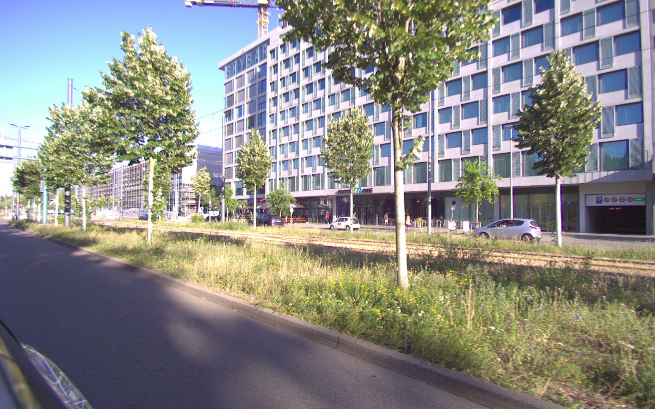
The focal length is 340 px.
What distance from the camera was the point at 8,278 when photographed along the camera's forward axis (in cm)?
755

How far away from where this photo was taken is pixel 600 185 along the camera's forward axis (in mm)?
29693

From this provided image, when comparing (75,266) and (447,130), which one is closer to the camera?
(75,266)

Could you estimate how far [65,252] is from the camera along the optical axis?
1229 cm

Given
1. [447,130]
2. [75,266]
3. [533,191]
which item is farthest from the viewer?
[447,130]

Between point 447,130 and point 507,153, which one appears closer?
point 507,153

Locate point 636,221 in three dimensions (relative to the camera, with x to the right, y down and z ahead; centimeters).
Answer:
(3828, 209, 4148)

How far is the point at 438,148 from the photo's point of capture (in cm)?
3811

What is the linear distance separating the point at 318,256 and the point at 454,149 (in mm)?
31643

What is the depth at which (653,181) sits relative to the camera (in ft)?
89.2

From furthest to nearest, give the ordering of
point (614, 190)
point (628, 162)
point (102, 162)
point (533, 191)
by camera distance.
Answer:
point (533, 191) → point (614, 190) → point (628, 162) → point (102, 162)

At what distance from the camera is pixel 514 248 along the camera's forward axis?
12.5 metres

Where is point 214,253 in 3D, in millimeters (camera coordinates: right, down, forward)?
(-3094, 1393, 9783)

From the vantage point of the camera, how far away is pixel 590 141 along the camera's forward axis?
11918 mm

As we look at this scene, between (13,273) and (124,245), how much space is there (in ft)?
11.7

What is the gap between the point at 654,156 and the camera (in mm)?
23685

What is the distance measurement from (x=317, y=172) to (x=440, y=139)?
64.6ft

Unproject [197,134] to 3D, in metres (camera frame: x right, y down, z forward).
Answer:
(-4.65, -2.49, 12.67)

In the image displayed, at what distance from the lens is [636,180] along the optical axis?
2668cm

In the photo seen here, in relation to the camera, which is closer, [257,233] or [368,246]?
[368,246]

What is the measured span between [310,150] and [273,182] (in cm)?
836

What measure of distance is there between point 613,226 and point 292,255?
50.6 meters

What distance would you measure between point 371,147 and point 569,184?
21.5 meters
